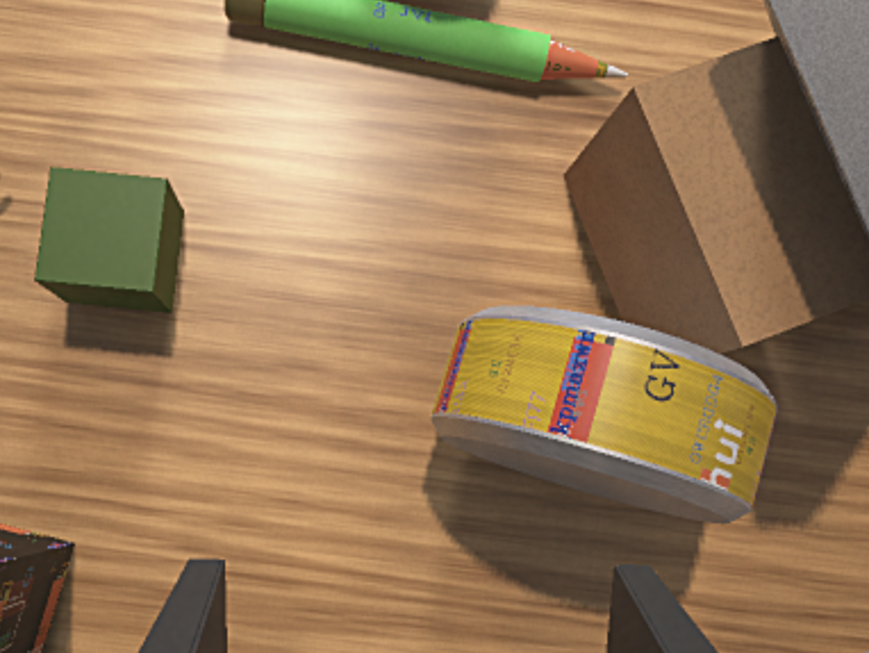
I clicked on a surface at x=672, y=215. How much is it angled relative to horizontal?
About 90°
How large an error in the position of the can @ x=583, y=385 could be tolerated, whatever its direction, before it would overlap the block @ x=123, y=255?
About 8.3 cm
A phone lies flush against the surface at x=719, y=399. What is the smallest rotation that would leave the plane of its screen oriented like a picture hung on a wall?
About 69°
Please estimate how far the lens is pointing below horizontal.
About 78°
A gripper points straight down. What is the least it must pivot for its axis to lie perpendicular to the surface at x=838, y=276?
About 0°
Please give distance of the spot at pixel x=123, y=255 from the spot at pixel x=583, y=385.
About 13.1 cm
